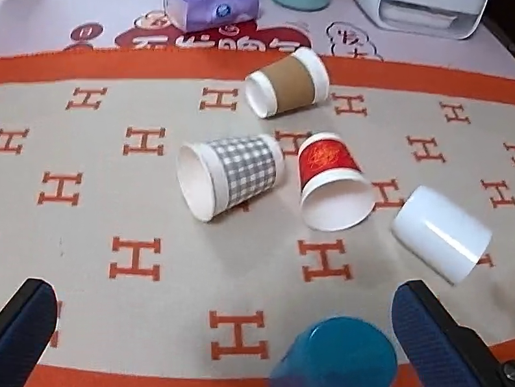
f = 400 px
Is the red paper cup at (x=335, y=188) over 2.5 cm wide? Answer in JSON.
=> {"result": true}
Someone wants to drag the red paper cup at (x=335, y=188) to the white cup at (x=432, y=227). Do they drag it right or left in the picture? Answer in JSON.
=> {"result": "right"}
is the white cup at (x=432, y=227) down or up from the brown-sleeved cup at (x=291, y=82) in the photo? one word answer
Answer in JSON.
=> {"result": "down"}
